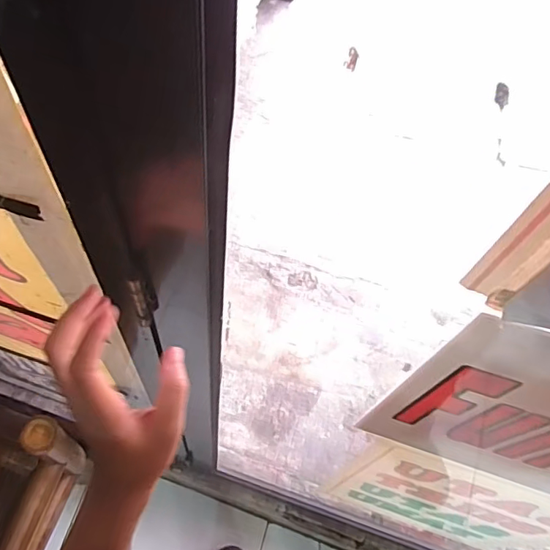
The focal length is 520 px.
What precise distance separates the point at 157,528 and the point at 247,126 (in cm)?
134.7

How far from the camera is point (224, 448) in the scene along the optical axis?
1.25 meters

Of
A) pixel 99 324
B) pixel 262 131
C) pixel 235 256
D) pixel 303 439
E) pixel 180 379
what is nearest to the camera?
pixel 99 324

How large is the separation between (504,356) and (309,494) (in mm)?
993

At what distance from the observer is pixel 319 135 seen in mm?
1952

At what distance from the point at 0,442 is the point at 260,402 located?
0.65m

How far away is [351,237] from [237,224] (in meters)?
0.36

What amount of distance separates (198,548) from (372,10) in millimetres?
2232

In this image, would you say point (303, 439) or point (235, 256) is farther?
point (235, 256)

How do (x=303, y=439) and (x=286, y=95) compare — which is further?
(x=286, y=95)

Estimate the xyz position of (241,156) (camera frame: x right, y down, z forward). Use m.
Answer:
(-0.127, -0.401, 1.788)

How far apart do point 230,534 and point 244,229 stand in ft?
2.88

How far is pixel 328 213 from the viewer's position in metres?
1.74

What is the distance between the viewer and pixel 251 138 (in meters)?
1.84

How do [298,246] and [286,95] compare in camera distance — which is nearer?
[298,246]

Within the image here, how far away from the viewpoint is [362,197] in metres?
1.78

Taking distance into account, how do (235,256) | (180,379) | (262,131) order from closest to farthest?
(180,379) < (235,256) < (262,131)

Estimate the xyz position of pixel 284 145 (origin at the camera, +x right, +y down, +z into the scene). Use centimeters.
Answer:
(1.8, -44.7, 186.0)

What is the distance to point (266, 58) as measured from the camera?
2.04m

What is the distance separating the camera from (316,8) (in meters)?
2.25

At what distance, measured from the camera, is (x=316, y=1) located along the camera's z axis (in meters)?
2.25

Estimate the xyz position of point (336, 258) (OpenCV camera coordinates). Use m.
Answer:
(0.172, -0.048, 1.632)

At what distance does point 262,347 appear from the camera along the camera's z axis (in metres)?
1.45
